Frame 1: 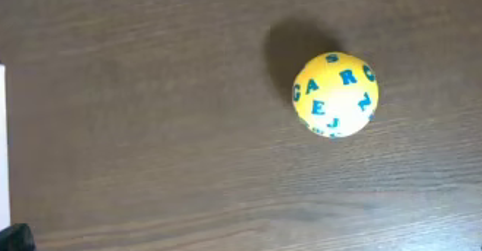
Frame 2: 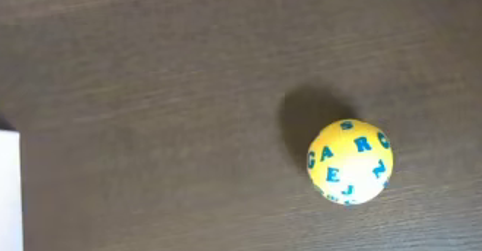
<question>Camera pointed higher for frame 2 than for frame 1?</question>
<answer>yes</answer>
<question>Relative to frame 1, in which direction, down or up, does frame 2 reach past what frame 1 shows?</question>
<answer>up</answer>
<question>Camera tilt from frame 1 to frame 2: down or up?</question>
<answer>up</answer>
